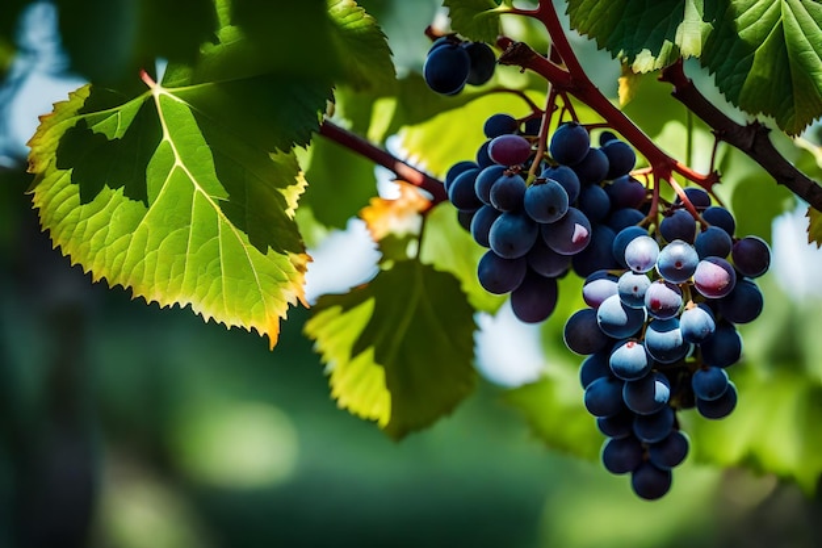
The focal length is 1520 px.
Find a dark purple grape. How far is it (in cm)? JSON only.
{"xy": [535, 298], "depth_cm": 54.4}
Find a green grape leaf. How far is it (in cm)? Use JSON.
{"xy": [176, 199], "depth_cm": 50.5}
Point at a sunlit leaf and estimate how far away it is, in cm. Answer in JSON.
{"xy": [398, 347], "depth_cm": 63.6}
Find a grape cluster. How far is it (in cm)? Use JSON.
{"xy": [665, 335], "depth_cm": 52.0}
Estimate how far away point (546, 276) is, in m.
0.55
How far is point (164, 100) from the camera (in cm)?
50.5
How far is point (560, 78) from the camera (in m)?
0.52
